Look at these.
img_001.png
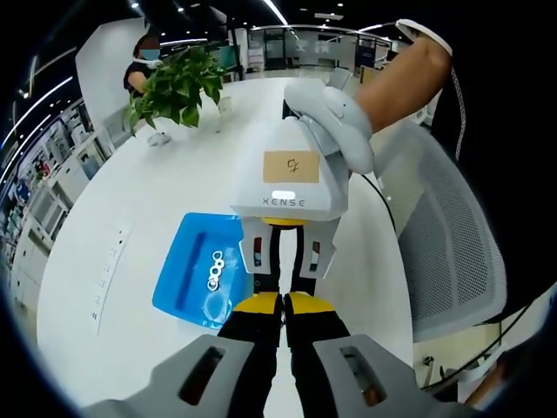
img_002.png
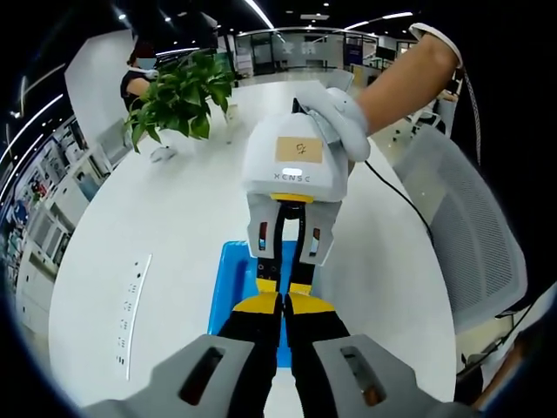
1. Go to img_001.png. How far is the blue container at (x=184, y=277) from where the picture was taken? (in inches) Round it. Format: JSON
{"result_in": 10}
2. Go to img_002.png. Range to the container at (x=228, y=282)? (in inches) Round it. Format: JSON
{"result_in": 10}
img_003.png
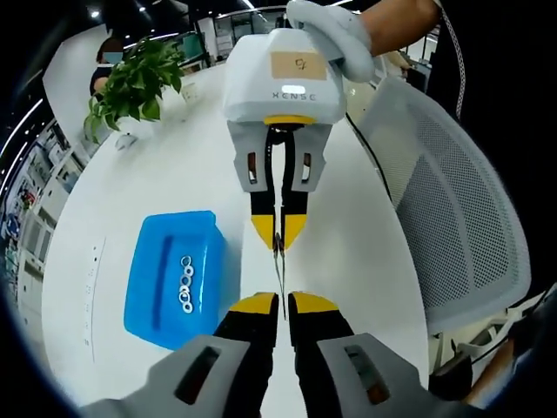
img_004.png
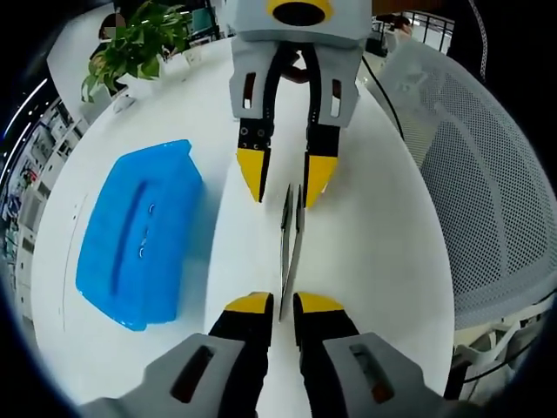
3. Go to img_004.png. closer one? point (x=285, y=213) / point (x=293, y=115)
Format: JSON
{"result": "point (x=285, y=213)"}
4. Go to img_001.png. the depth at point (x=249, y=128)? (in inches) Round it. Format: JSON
{"result_in": 24}
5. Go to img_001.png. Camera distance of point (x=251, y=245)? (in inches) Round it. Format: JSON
{"result_in": 6}
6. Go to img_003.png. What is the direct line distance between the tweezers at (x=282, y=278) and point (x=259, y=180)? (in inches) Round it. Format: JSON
{"result_in": 5}
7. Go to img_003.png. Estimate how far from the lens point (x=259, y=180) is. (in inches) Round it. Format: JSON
{"result_in": 6}
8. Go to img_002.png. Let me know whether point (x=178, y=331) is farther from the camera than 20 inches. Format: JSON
{"result": false}
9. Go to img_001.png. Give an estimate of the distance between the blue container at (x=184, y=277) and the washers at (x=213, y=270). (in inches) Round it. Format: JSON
{"result_in": 2}
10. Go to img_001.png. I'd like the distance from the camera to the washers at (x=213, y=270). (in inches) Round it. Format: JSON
{"result_in": 11}
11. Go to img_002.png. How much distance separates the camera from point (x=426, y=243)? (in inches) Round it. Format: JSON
{"result_in": 11}
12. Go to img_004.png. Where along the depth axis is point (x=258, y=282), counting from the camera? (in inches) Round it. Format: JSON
{"result_in": 5}
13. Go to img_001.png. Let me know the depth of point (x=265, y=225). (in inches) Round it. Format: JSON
{"result_in": 6}
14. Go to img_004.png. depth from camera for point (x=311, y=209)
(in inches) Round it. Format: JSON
{"result_in": 7}
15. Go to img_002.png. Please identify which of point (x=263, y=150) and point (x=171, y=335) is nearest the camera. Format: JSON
{"result": "point (x=263, y=150)"}
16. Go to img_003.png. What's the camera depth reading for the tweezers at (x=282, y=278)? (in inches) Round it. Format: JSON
{"result_in": 8}
